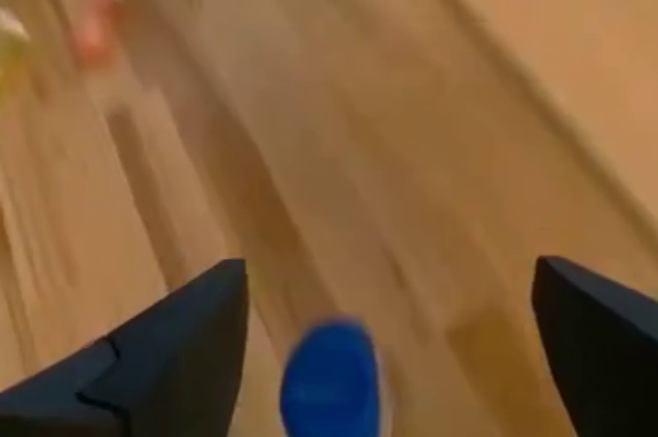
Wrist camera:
If the jaws kept going straight ahead, would they pass within 0.05 metres of the bottle at (332, 399)?
a) No
b) Yes
a
Is the gripper going to be short of the bottle at (332, 399) even after moving 0.043 metres in the direction it points?
a) Yes
b) No
a
